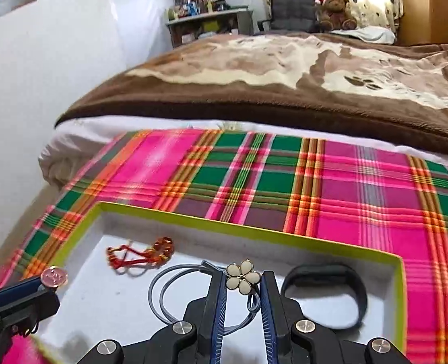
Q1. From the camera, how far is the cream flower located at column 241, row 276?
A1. about 11.1 cm

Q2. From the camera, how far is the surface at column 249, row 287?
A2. about 10.8 cm

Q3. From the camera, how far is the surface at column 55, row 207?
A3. about 29.5 cm

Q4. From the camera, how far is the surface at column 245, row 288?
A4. about 10.8 cm

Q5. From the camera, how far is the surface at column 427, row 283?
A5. about 13.8 cm

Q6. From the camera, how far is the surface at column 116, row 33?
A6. about 151.4 cm

